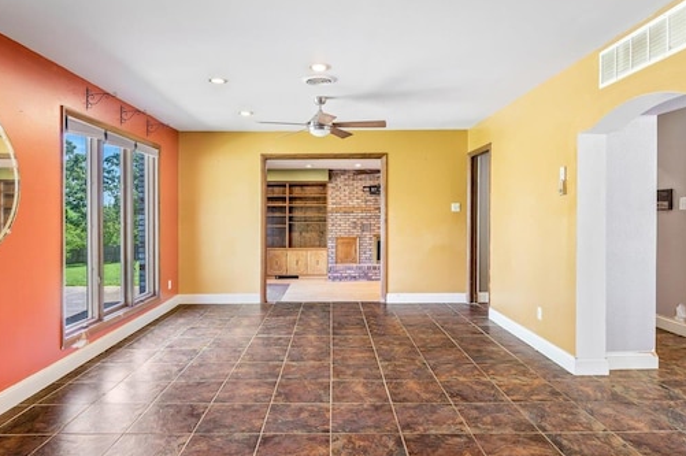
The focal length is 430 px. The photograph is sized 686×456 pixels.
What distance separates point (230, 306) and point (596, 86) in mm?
5159

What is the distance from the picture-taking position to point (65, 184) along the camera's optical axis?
3644 millimetres

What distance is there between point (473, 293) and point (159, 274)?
175 inches

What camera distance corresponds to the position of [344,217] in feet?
34.8

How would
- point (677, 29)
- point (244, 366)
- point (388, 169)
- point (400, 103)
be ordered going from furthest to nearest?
point (388, 169)
point (400, 103)
point (244, 366)
point (677, 29)

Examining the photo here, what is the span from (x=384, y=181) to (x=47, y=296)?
4409 mm

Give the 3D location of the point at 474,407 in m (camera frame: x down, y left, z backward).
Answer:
(1.23, -0.90, -2.97)

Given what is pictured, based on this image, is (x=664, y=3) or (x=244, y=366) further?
(x=244, y=366)

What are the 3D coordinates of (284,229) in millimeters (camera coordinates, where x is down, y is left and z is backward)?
(31, 1473, -10768)

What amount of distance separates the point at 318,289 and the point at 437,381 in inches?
181

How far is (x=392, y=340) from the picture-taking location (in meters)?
4.56

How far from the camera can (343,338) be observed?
4.63 meters

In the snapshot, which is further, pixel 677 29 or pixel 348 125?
pixel 348 125

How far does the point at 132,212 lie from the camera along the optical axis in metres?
5.02

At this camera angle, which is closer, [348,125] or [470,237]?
[348,125]

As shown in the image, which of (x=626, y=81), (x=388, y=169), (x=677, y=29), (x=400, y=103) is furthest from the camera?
(x=388, y=169)

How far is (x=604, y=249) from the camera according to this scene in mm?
3509

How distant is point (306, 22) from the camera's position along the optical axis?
2728 millimetres

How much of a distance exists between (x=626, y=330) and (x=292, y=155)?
460 centimetres

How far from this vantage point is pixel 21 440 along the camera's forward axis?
2561 mm

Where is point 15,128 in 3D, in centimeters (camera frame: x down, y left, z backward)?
(-71, 233, -304)

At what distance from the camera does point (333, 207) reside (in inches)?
417

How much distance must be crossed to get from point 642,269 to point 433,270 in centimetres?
298
